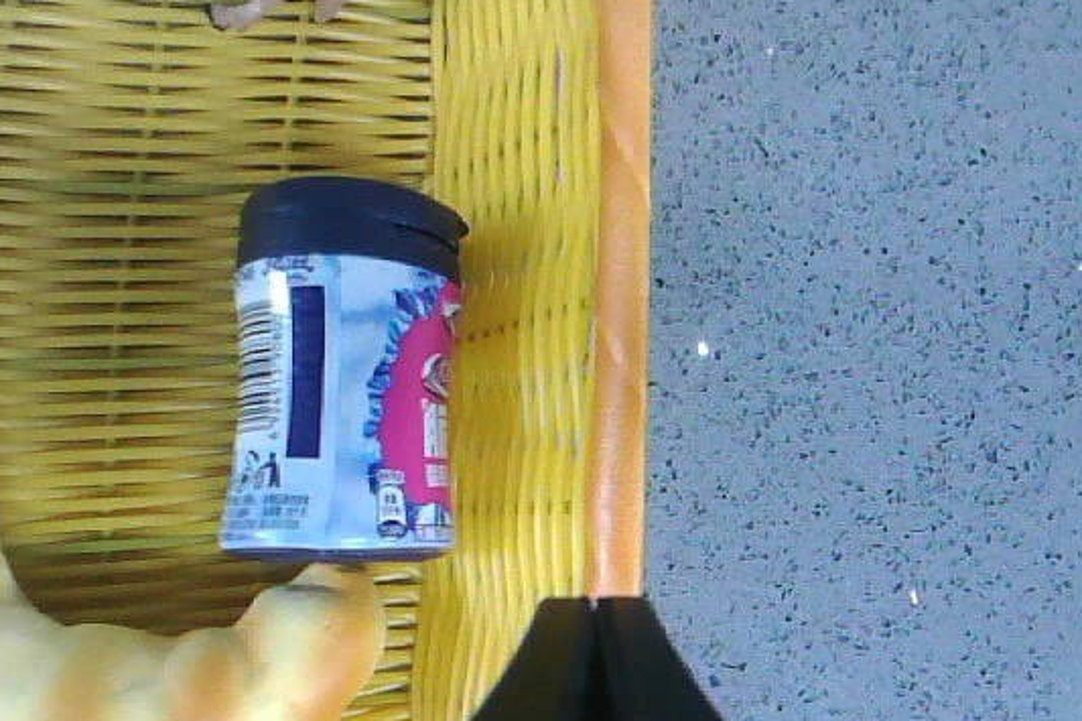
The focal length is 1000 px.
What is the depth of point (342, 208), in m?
0.209
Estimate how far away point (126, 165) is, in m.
0.241
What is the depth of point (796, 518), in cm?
28.1
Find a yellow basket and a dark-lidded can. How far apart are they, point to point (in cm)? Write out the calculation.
Yellow basket: pixel (116, 124), depth ~ 24.1 cm
Dark-lidded can: pixel (346, 258), depth ~ 20.6 cm
Offset in the image plane ~ 7.4 cm
Depth offset = 24.1 - 20.6 = 3.5 cm
Total distance = sqrt(offset in the image plane**2 + depth offset**2) = sqrt(7.4**2 + 3.5**2) = 8.2 cm
